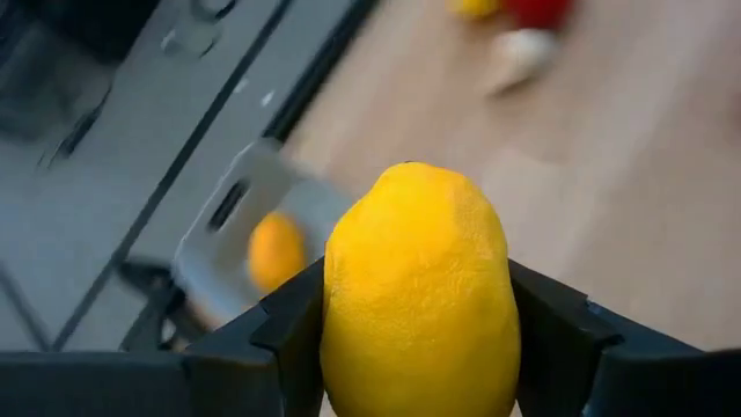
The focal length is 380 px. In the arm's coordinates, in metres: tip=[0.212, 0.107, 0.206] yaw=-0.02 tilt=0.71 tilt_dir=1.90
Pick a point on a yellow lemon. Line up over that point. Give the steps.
Yellow lemon: pixel (417, 291)
Where the gripper would land: (408, 277)
Error right in the image ≈ 0.009 m
Error up in the image ≈ -0.008 m
Image right, in the arm's axes = (cos(yaw), sin(yaw)) = (cos(-0.02), sin(-0.02)) = (1.000, -0.020)
Image up, in the arm's axes = (-sin(yaw), cos(yaw)) = (0.020, 1.000)
Move = error right · image right + error up · image up = 0.009 · (1.000, -0.020) + (-0.008) · (0.020, 1.000) = (0.009, -0.008) m
New position = tip + move = (0.212, 0.107) + (0.009, -0.008) = (0.221, 0.099) m
Length of the move = √(0.009² + (-0.008)²) = 0.012 m
Lined up before the move (within 0.02 m)? 0.012 < 0.02, so yes
